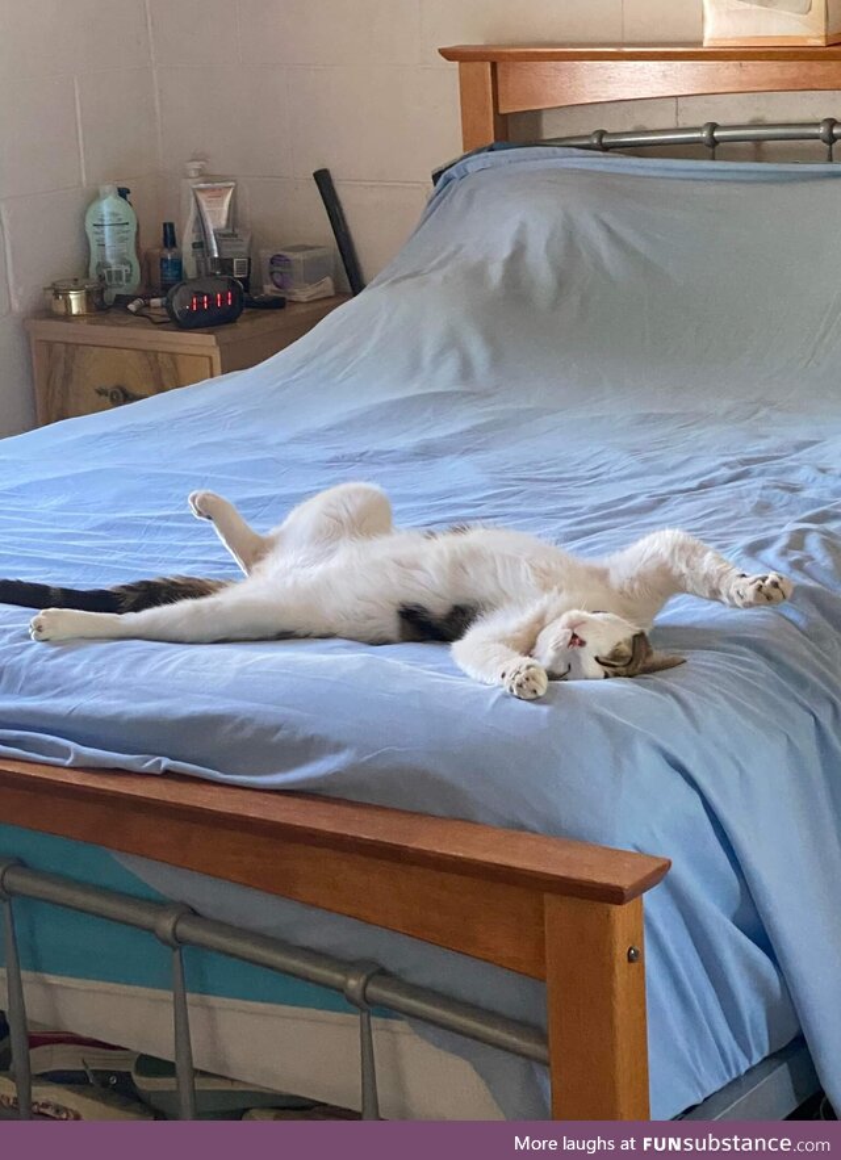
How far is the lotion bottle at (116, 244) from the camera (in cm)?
351.4
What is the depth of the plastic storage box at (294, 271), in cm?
347.5
